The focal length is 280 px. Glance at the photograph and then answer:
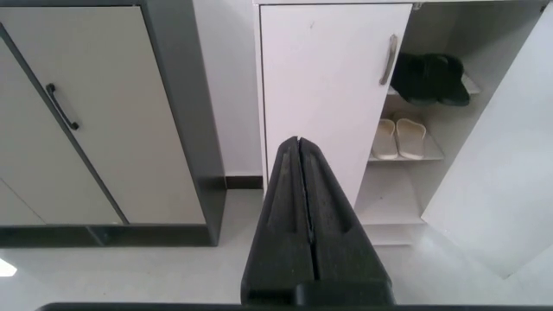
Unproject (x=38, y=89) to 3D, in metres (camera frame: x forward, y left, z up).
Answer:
(0.616, 0.506, 0.153)

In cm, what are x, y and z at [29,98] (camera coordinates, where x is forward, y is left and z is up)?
(63.6, 54.1, 13.7)

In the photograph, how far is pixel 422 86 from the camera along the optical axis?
688mm

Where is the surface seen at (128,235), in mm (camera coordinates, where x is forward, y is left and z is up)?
(1082, 550, -284)

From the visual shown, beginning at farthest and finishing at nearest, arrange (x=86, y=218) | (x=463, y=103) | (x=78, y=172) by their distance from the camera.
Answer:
1. (x=86, y=218)
2. (x=78, y=172)
3. (x=463, y=103)

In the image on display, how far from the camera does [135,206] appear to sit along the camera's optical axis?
2.945 ft

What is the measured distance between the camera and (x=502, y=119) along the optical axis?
0.650 m

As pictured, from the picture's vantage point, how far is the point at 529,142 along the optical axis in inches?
24.62

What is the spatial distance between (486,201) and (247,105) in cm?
76.3

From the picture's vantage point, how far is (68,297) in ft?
3.030

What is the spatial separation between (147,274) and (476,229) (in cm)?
106.9

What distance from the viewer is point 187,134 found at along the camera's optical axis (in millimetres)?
722

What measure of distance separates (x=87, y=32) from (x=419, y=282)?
1.165 metres

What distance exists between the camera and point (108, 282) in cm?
99.9

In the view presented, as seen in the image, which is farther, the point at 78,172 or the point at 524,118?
the point at 78,172

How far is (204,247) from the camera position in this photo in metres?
1.079

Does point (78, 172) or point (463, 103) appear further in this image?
point (78, 172)

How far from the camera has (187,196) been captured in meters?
0.855

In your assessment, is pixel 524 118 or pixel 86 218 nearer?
pixel 524 118

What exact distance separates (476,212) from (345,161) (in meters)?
0.402

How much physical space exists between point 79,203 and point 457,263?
4.248ft

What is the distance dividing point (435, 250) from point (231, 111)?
0.908 metres

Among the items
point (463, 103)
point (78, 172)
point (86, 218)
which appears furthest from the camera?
point (86, 218)
